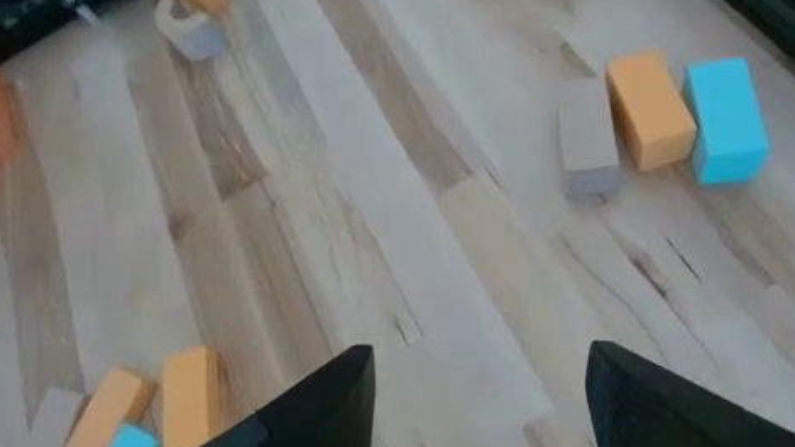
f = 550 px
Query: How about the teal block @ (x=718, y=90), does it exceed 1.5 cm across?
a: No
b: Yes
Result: b
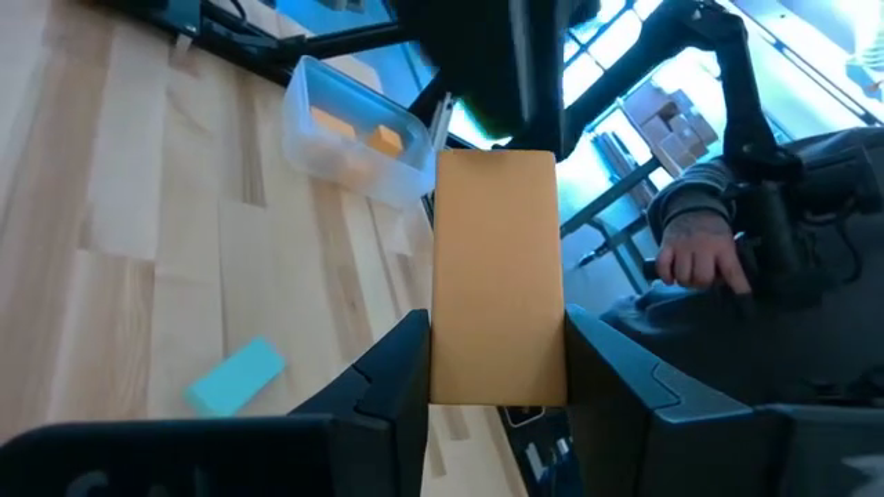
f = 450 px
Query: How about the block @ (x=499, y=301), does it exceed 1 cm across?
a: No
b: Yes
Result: b
